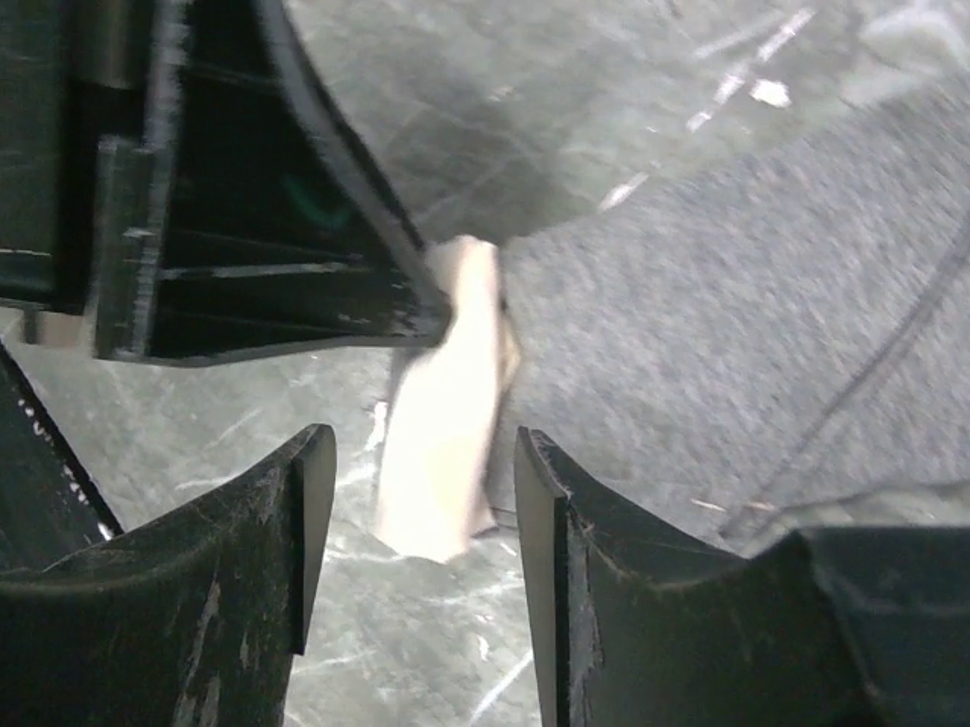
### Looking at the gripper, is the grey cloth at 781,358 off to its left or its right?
Right for the grey cloth at 781,358.

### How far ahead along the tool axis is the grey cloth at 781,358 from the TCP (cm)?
2.4 centimeters more.

